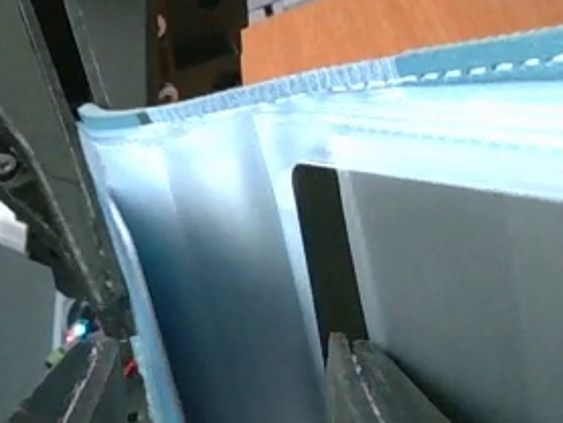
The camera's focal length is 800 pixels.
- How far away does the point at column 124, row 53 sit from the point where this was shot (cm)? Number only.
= 15.1
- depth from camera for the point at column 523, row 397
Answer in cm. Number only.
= 8.1
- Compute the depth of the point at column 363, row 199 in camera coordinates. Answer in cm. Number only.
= 9.4
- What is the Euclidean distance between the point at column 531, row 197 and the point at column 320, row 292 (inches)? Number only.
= 1.6
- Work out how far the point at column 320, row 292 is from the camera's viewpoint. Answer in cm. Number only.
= 10.7
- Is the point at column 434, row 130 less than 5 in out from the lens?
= Yes.
